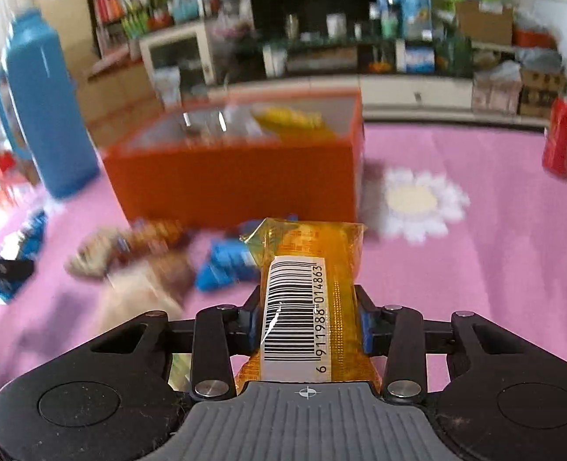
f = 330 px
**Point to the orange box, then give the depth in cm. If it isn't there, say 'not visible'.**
(239, 179), 31.3 centimetres

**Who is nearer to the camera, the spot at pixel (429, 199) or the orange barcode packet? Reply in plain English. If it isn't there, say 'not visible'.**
In the comparison between the spot at pixel (429, 199) and the orange barcode packet, the closer to the camera is the orange barcode packet.

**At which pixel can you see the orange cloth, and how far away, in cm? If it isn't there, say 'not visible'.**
not visible

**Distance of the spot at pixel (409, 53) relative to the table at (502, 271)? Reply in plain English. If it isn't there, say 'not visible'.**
The direct distance between the table at (502, 271) and the spot at pixel (409, 53) works out to 134.1 centimetres.

